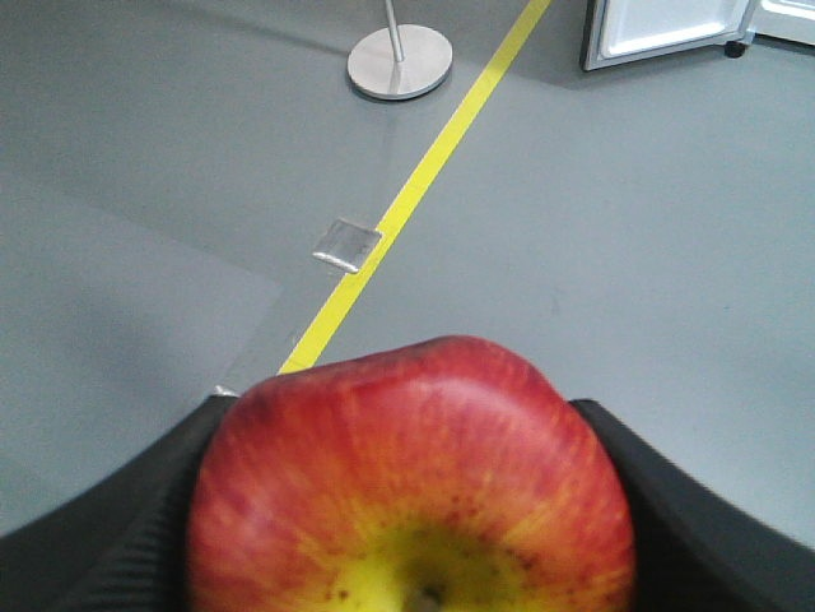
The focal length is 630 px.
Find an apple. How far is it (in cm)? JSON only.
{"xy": [423, 477], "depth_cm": 9.1}
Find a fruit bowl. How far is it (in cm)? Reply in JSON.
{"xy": [106, 551], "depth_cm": 7.3}
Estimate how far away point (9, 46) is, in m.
2.001
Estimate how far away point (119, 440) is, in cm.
120.6
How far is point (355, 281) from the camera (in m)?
1.337
